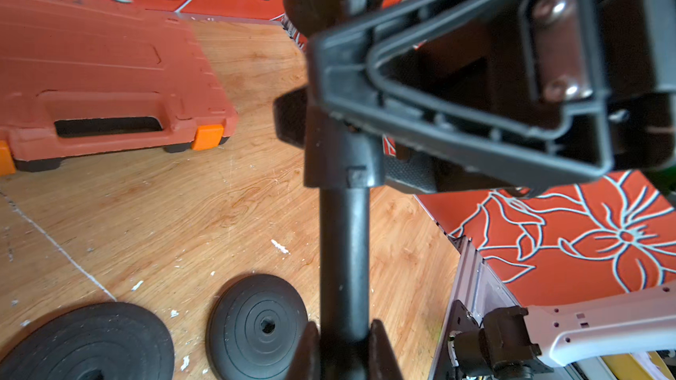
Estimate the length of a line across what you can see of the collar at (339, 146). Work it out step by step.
Real size ≈ 2.2 cm
Opposite edges: (305, 146), (382, 148)
Size in pixels = √((382 − 305)² + (148 − 146)²) = 77 px
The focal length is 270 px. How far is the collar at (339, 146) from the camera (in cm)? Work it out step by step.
Distance from the camera = focal length × real size ÷ size in pixels = 270 × 2.2 ÷ 77 = 7.7 cm
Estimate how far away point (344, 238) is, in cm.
7.8
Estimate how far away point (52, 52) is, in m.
0.265
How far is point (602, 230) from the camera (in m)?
0.564
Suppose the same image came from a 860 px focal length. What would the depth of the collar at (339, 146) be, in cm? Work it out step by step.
Distance from the camera = focal length × real size ÷ size in pixels = 860 × 2.2 ÷ 77 = 24.6 cm
